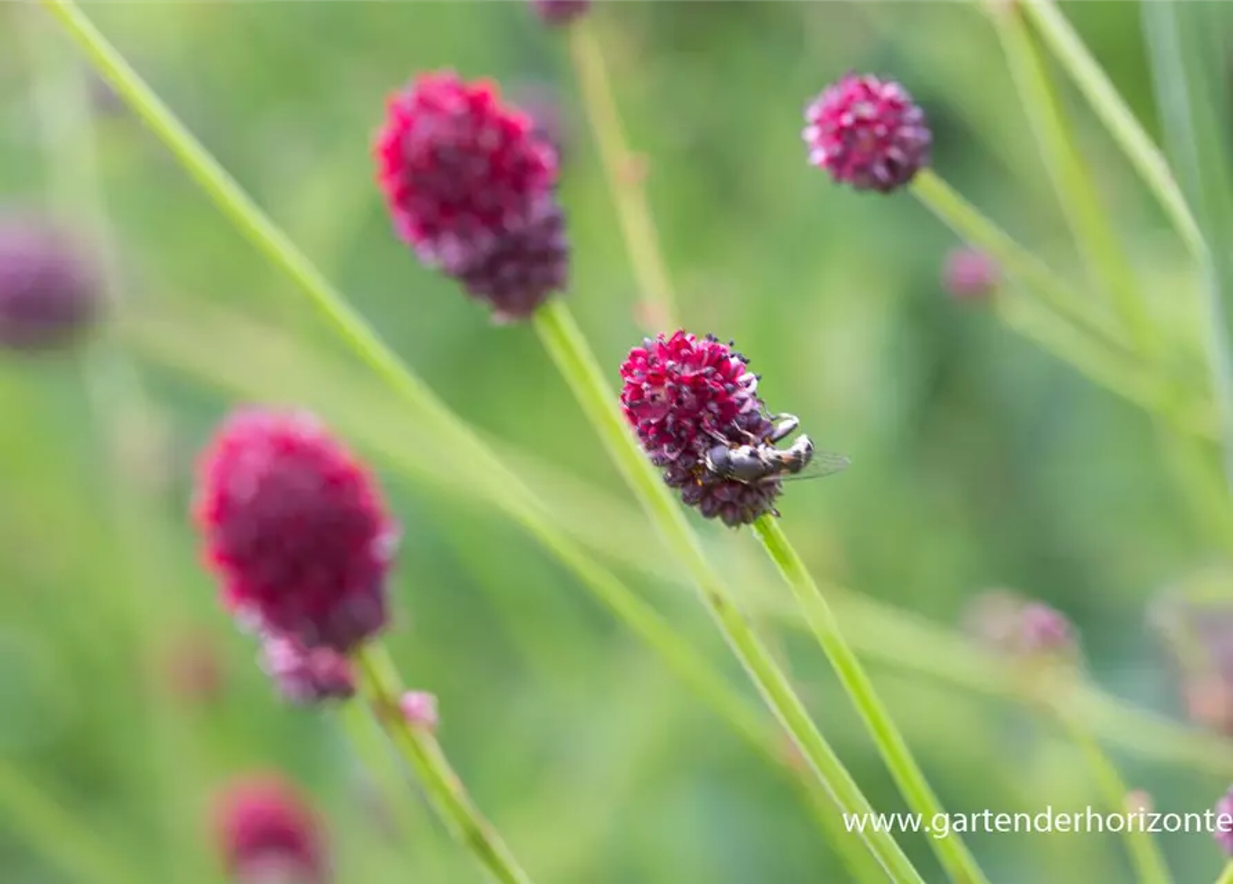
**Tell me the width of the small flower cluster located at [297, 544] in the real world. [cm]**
Roughly 1.2 centimetres

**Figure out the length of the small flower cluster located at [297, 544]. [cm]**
Roughly 1.9 centimetres

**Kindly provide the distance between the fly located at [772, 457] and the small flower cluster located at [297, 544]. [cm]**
Roughly 3.2 centimetres

